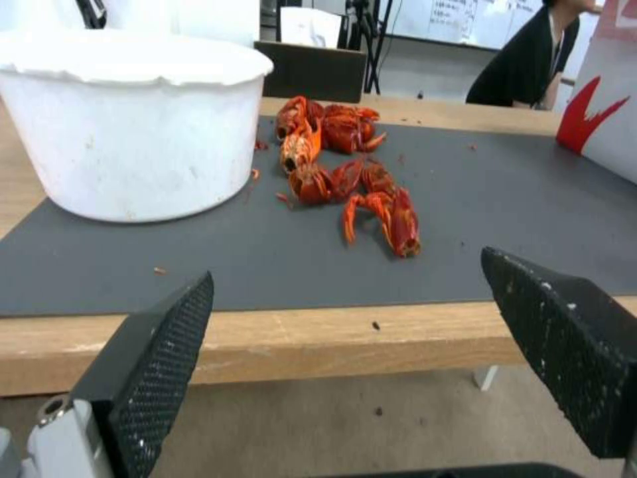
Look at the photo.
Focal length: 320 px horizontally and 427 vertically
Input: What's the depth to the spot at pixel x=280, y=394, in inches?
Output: 43.8 in
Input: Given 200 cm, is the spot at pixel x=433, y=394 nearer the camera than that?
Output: yes
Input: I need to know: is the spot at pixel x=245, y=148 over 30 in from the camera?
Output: no
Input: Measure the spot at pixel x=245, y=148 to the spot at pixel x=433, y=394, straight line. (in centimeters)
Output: 110.6 cm
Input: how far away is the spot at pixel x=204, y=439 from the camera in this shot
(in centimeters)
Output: 98.3 cm
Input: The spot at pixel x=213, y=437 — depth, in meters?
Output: 0.988 m
